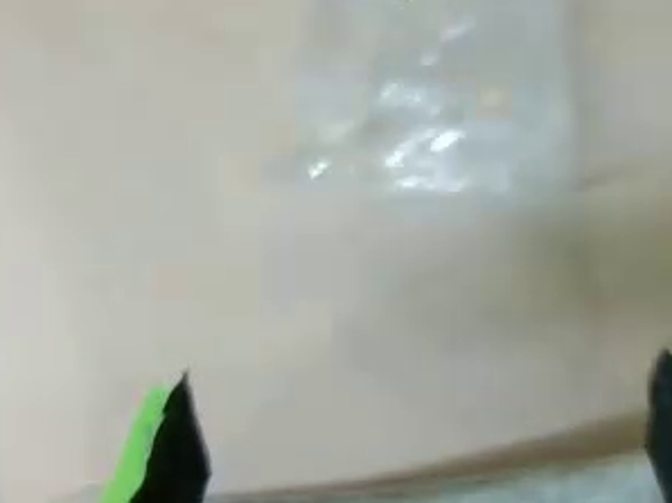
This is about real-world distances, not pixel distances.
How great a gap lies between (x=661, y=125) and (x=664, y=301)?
0.058 meters

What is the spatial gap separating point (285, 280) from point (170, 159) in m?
0.065

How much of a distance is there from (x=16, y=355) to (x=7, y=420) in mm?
36

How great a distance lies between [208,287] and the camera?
0.315 metres

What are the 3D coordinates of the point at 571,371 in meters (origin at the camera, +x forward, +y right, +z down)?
(0.270, 0.079, 0.041)

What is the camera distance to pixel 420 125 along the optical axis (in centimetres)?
27.4

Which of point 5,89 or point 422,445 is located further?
point 5,89

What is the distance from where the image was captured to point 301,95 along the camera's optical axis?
0.288 meters

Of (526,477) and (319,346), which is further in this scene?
(319,346)

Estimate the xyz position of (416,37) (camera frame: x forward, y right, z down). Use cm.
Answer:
(27.0, 2.7, -7.2)

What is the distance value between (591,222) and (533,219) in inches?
0.77

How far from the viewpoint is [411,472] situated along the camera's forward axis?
29.8 centimetres

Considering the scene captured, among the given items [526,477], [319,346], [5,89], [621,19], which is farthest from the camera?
[5,89]

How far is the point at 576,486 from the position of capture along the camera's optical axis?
9.68 inches

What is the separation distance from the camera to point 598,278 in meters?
0.261

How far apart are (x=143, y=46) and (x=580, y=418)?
21.3cm

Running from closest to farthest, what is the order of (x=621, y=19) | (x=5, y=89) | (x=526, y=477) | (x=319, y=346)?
1. (x=621, y=19)
2. (x=526, y=477)
3. (x=319, y=346)
4. (x=5, y=89)

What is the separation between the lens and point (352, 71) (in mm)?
280

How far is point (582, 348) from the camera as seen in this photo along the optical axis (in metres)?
0.267

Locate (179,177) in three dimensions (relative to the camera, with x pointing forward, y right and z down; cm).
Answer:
(31.1, -6.0, -2.8)

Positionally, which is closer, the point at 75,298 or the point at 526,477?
the point at 526,477

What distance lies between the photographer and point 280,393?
0.311 m

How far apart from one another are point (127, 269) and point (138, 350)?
0.034 meters
